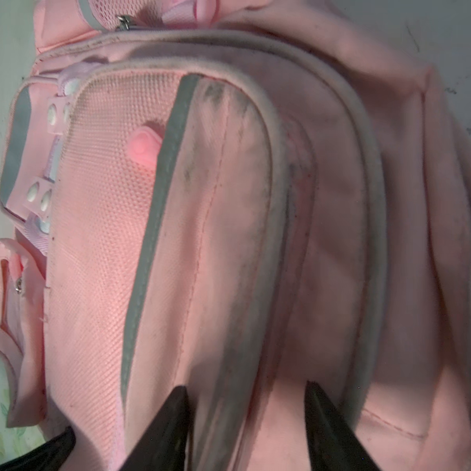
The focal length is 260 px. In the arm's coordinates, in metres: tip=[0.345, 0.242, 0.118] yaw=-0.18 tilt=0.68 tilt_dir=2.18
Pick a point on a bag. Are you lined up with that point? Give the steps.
Bag: pixel (264, 236)
Where the gripper would land, going straight down: (241, 398)
Gap right in the picture ≈ 0.011 m
Gap up in the picture ≈ 0.054 m
Picture right, in the arm's axes = (cos(yaw), sin(yaw)) = (cos(-0.18), sin(-0.18)) = (0.984, -0.179)
Picture up, in the arm's axes = (-sin(yaw), cos(yaw)) = (0.179, 0.984)
Move = gap right × picture right + gap up × picture up = 0.011 × (0.984, -0.179) + 0.054 × (0.179, 0.984) = (0.020, 0.051) m
New position = tip + move = (0.345, 0.242) + (0.020, 0.051) = (0.365, 0.293) m
Distance to move = √(0.020² + 0.051²) = 0.055 m
Lined up (within 0.02 m)? 0.055 ≥ 0.02, so no
